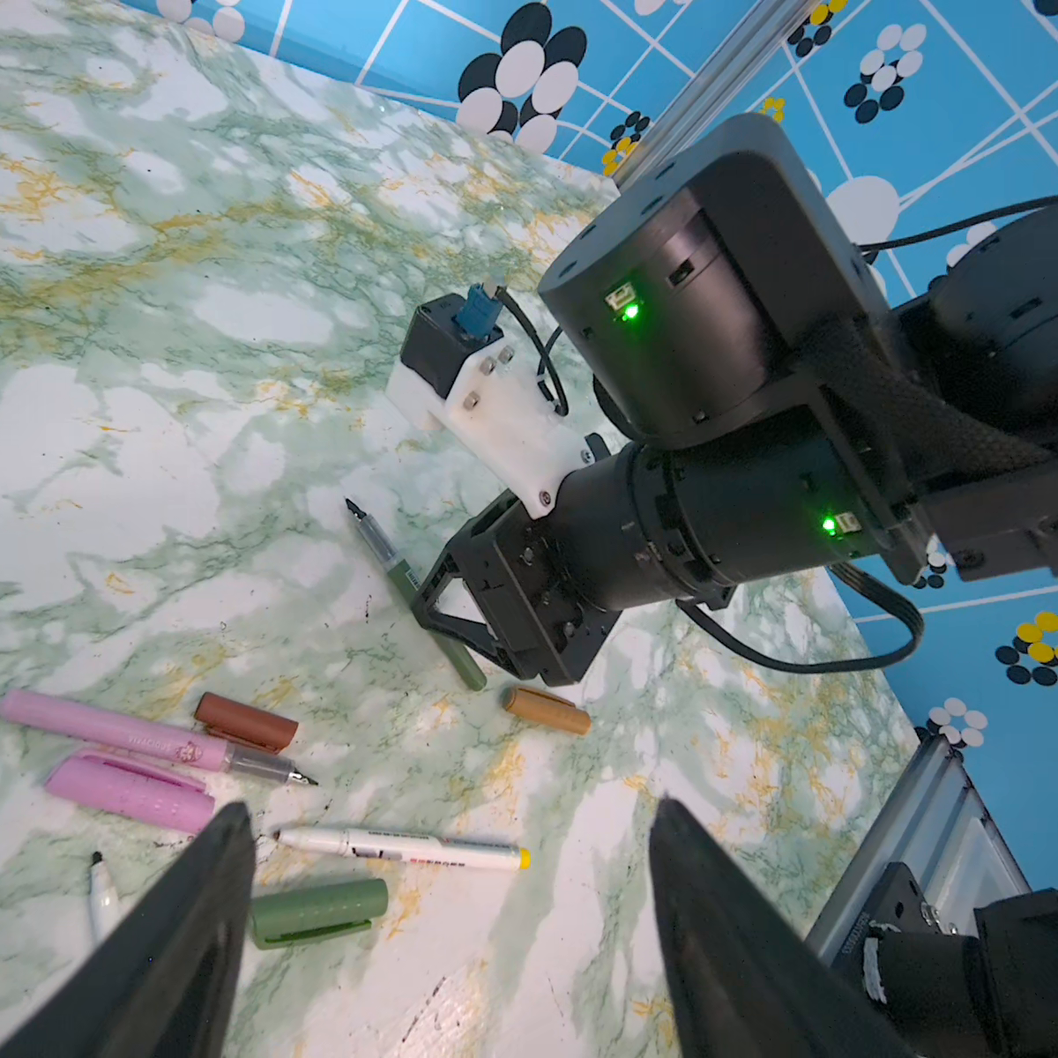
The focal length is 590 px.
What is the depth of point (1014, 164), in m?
0.543
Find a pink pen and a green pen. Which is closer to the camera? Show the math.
Pink pen: pixel (69, 718), depth ≈ 21.6 cm
Green pen: pixel (398, 570), depth ≈ 32.5 cm
Compare the depths: 21.6 < 32.5
Closer: pink pen
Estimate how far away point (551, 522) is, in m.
0.239
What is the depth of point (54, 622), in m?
0.234
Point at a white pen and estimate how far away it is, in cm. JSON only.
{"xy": [316, 839], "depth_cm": 24.8}
